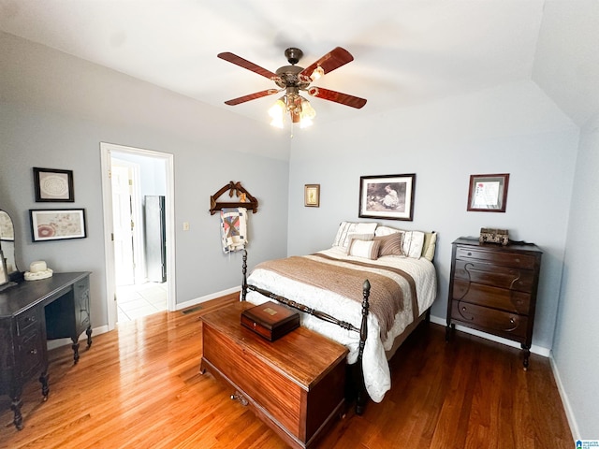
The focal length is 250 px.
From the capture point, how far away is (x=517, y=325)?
92.4 inches

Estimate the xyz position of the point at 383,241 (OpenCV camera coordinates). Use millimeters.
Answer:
(1084, 224, 3227)

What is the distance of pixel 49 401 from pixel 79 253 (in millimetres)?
1310

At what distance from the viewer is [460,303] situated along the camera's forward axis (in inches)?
103

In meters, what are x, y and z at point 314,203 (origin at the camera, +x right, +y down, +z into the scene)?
(0.26, -0.38, 4.44)

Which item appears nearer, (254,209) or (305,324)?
(305,324)

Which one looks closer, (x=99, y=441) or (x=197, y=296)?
(x=99, y=441)

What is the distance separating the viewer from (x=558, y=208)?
245cm

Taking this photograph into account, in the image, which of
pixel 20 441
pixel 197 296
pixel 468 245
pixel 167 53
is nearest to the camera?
pixel 20 441

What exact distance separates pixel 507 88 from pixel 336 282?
8.26 feet

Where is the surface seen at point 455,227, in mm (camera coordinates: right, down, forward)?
(1903, 40, 3045)

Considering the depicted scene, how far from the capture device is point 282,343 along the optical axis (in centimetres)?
172

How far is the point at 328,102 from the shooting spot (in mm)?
3014

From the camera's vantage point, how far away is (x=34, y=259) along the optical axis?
2.31 meters

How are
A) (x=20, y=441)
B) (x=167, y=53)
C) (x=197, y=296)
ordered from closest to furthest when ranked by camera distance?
(x=20, y=441) → (x=167, y=53) → (x=197, y=296)

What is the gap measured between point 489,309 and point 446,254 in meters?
0.79

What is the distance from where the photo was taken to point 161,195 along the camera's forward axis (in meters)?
4.22

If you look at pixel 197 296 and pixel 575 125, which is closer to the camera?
pixel 575 125

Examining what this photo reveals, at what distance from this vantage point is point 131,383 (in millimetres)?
2068

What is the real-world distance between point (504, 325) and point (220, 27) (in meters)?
3.51

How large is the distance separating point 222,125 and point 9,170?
6.88ft

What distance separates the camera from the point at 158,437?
160cm

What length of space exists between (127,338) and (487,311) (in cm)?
376
